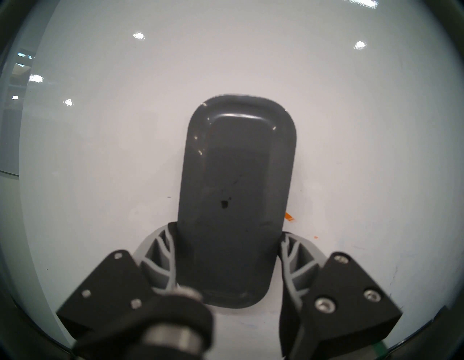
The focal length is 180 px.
| the eraser at 235,191 physical width | 6.0 cm |
| the eraser at 235,191 range from camera | 9.4 cm |
